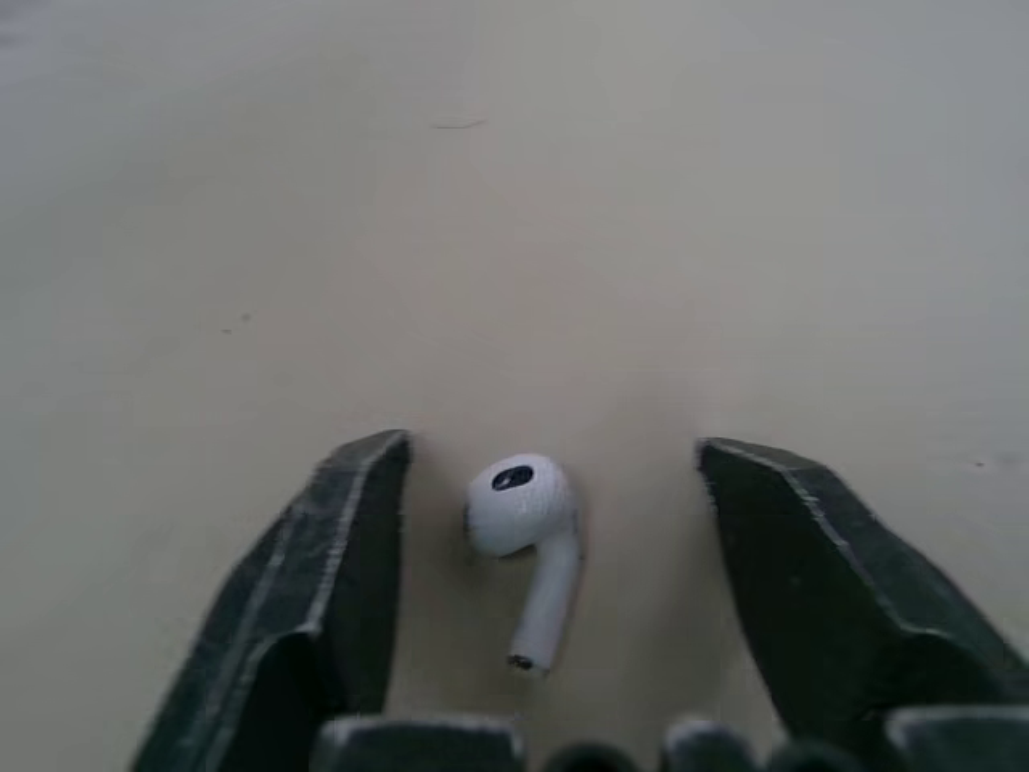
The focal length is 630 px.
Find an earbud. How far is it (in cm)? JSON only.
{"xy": [523, 515], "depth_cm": 9.5}
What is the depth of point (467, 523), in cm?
9.7
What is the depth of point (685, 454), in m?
0.099
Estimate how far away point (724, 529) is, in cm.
9.5
